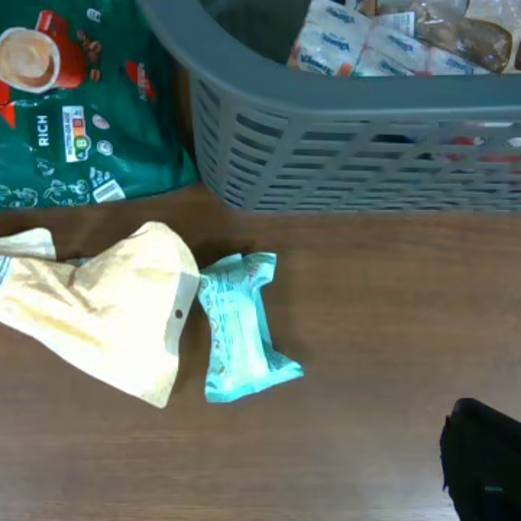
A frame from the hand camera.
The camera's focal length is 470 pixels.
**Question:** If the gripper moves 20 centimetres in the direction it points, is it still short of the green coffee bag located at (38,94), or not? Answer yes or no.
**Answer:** yes

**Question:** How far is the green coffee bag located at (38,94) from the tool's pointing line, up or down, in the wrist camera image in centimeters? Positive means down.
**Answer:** -2.8

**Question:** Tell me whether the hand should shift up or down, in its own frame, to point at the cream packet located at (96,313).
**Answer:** down

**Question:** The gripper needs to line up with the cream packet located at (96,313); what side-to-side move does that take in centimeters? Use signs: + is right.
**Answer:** -10.1

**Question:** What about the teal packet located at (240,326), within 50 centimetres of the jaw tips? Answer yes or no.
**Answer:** yes

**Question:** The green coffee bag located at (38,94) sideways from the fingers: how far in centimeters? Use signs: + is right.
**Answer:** -14.2

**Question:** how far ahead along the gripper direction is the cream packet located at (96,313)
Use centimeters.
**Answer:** 25.3

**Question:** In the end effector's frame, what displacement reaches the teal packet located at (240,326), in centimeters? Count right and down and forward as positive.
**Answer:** [1.6, 14.0, 24.5]

